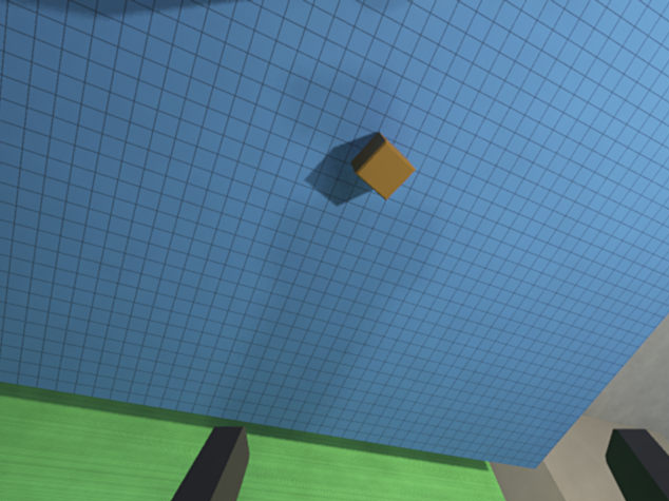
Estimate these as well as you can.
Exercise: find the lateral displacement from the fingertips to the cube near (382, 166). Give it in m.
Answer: Best guess: 0.01m to the left.
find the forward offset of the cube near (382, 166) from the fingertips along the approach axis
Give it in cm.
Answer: It's 23cm.
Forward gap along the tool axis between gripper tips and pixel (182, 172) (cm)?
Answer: About 24cm along the axis.
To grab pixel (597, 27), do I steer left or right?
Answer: From what I can see, right.
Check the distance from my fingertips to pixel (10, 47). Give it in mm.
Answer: Distance is 332mm.
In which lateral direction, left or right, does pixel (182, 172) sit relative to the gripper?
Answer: Left!
